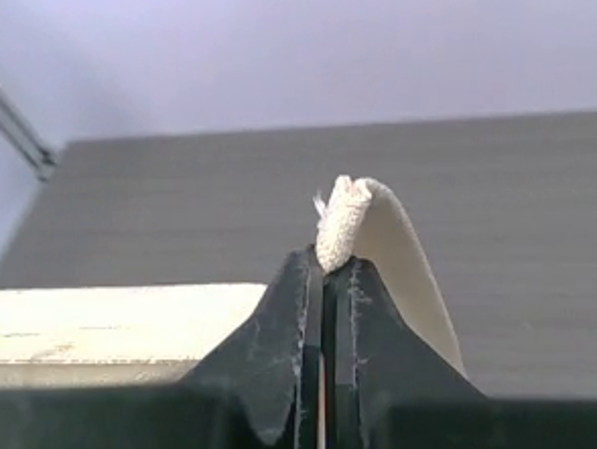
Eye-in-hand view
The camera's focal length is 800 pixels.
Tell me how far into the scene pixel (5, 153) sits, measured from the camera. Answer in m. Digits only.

1.142

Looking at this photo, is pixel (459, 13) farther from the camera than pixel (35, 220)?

No.

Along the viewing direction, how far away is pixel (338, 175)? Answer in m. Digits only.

0.901

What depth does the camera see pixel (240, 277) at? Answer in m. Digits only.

0.862

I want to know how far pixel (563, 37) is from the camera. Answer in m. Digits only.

0.767

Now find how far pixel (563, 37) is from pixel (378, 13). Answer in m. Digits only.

0.188

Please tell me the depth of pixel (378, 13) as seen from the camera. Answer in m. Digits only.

0.808

